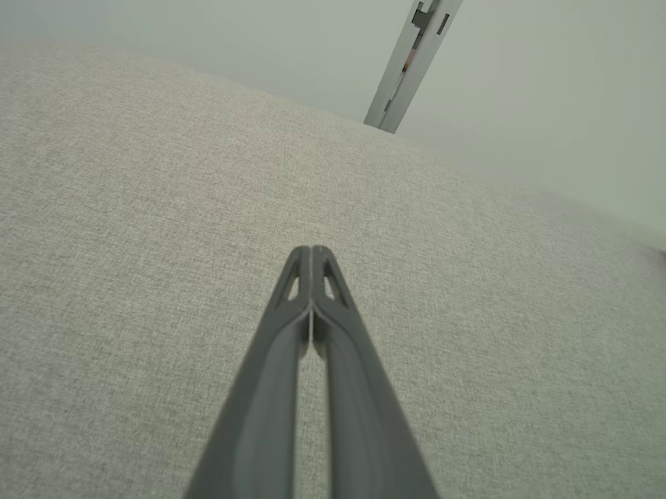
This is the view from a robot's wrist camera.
1. Based on this photo, what's the distance between the point at (427, 190) and the point at (41, 179) (m)?
0.304 m
2. Tell me if the point at (427, 190) is farther away than the point at (559, 442).
yes
3. distance from camera to the point at (166, 299) (m)?
0.165 m
4. Is the point at (239, 290) less than 0.34 m out from the lens?
yes
5. Which one is closer up, the point at (0, 220) or the point at (311, 48)?
the point at (0, 220)
6. How long would a straight line from the point at (559, 442) to the point at (239, 290) be (m)?
0.194 m
